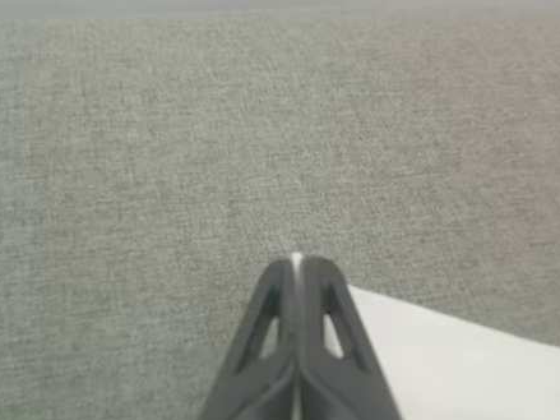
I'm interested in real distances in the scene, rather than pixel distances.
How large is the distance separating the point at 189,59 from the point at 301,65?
3.2 centimetres

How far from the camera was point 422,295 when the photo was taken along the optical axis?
0.145m

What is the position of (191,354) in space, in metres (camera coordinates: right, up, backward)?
(-0.018, -0.030, -0.126)

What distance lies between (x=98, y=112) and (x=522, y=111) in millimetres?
124

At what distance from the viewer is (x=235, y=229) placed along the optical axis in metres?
0.146

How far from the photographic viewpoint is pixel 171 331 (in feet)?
0.419

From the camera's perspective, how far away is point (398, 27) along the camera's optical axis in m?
0.206

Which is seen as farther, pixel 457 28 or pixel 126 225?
pixel 457 28

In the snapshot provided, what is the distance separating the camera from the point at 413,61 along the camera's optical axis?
197 millimetres

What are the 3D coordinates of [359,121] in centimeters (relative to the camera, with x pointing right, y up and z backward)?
(2.2, 2.4, -17.5)

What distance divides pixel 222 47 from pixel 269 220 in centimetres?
6.2

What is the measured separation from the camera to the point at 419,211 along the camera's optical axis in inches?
6.28

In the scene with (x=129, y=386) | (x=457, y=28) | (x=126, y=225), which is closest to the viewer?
(x=129, y=386)

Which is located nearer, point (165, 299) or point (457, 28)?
point (165, 299)

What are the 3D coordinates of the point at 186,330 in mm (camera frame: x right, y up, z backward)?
(-19, -25, -129)

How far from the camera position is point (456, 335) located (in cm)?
14.1

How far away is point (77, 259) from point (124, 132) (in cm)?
3.9

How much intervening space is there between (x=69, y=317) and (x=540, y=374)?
0.105 meters

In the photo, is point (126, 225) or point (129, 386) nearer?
point (129, 386)

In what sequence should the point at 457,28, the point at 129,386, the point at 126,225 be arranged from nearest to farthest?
1. the point at 129,386
2. the point at 126,225
3. the point at 457,28

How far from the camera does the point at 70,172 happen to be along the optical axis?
0.147m

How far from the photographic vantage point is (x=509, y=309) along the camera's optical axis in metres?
0.147
